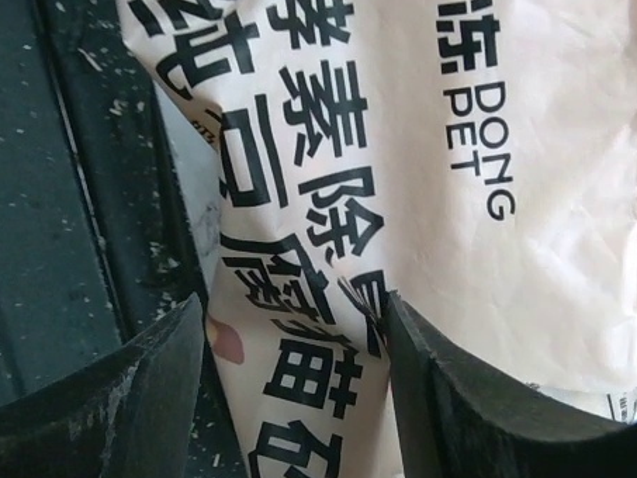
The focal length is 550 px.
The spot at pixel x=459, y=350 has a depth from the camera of 10.8 cm.
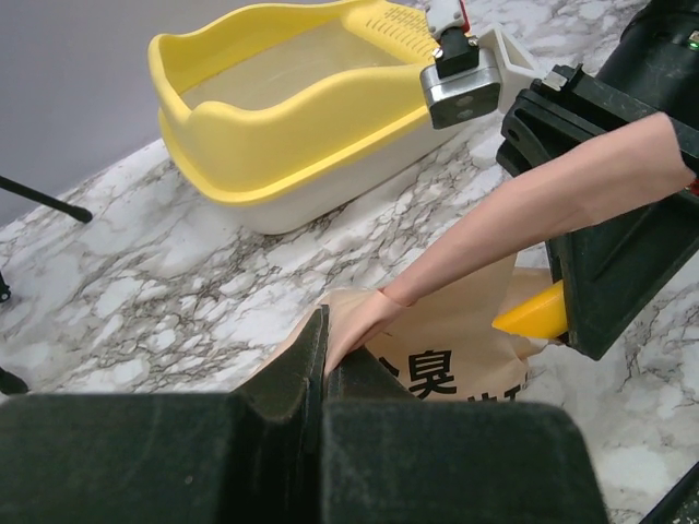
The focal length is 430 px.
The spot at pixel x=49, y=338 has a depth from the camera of 46.2 cm.
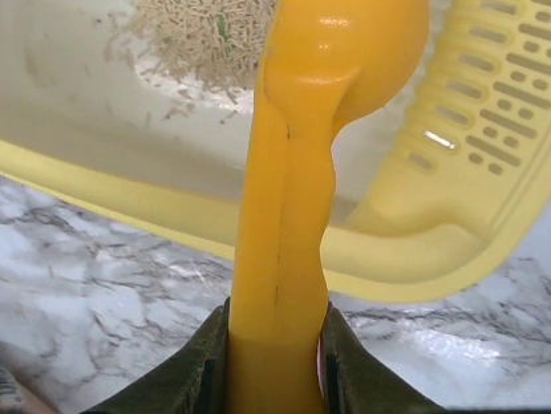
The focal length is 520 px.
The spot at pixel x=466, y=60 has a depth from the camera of 23.0 cm.
